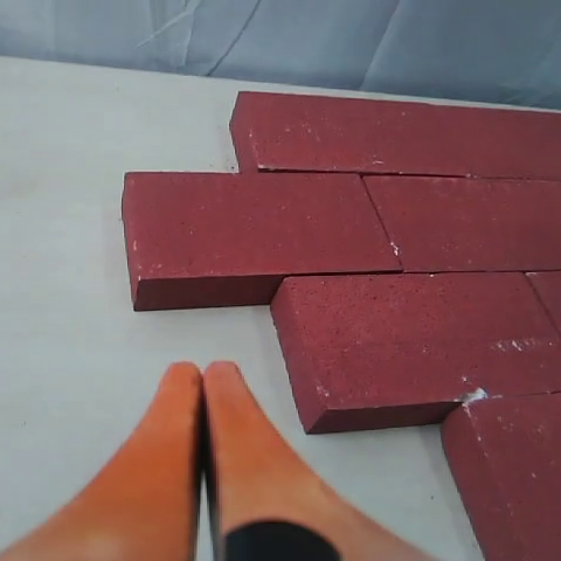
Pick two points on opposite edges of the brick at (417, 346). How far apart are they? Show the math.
True span ≈ 24.1 cm
Edge pixels: (284, 357), (558, 336)
Apparent span = sqrt((558 - 284)^2 + (357 - 336)^2) = 275 px
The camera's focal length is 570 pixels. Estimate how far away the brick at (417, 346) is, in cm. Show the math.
Depth = focal length * true span / apparent span = 570 * 24.1 / 275 = 50.0 cm
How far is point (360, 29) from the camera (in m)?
0.71
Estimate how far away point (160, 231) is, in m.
0.49
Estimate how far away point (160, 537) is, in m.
0.06
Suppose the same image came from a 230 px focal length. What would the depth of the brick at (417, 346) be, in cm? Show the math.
Depth = focal length * true span / apparent span = 230 * 24.1 / 275 = 20.2 cm
